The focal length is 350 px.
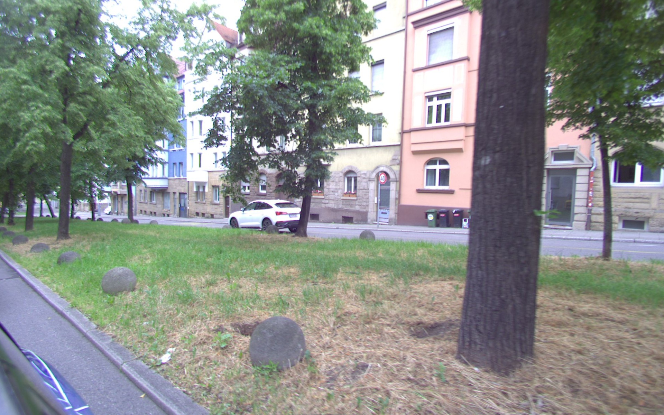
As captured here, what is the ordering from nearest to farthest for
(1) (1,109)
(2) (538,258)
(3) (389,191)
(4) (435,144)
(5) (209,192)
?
(2) (538,258), (1) (1,109), (4) (435,144), (3) (389,191), (5) (209,192)

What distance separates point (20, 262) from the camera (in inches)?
327

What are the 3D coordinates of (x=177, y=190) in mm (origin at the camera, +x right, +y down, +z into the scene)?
(-17106, -1778, 39550)

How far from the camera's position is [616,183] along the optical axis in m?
13.7

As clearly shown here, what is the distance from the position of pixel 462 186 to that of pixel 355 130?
371 inches

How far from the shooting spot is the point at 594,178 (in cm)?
1393

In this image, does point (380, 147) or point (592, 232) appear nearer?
point (592, 232)

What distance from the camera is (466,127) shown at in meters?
17.4

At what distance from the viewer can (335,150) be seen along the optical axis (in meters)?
8.92

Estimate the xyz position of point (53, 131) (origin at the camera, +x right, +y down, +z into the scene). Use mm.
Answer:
(-7931, -2115, 9993)

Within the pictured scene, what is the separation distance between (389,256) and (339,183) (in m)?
16.6

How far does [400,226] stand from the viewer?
742 inches

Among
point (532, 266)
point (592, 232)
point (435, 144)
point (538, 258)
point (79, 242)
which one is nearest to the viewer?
point (532, 266)

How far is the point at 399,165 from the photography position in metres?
20.0

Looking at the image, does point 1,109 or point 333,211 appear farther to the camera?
point 333,211

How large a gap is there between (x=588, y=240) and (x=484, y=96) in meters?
12.1

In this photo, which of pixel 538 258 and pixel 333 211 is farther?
pixel 333 211

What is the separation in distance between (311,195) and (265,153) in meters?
1.68

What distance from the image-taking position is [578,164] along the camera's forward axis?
14.2 metres

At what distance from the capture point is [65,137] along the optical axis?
1004cm

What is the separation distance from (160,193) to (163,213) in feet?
8.39

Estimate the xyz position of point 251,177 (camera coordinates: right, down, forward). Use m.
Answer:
(-2.58, -0.96, 11.79)

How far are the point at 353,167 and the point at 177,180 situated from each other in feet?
83.8
